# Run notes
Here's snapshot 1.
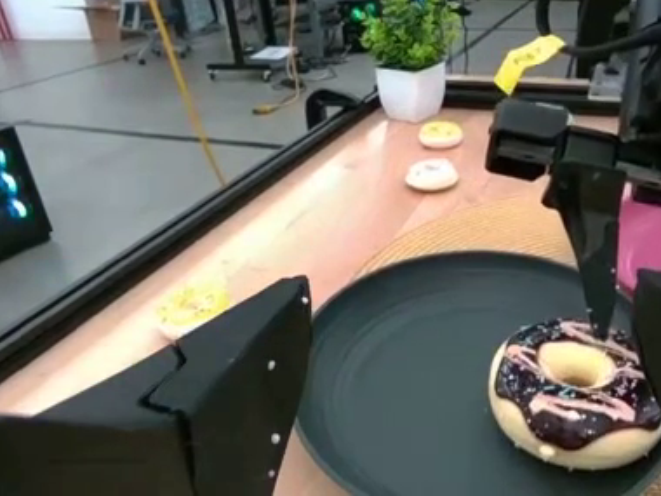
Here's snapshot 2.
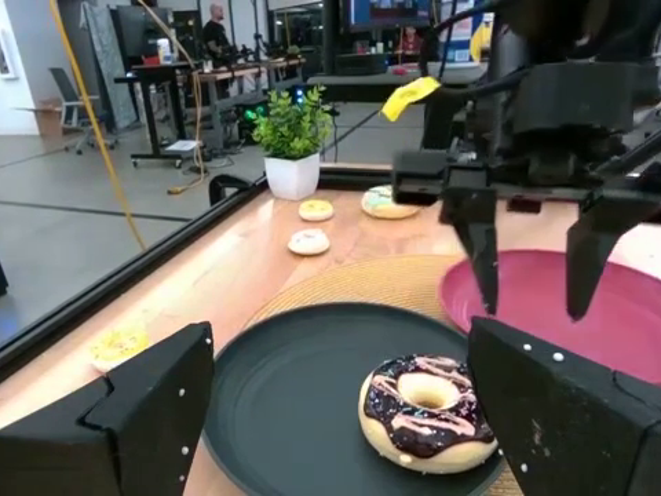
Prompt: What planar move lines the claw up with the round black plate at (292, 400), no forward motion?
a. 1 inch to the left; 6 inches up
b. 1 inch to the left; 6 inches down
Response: b. 1 inch to the left; 6 inches down

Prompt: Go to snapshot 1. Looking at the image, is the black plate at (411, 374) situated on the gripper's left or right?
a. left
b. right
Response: a. left

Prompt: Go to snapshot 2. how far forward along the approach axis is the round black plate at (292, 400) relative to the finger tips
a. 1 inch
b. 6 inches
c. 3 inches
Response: b. 6 inches

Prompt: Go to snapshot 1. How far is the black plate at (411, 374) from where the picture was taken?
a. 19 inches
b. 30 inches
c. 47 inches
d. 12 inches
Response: d. 12 inches

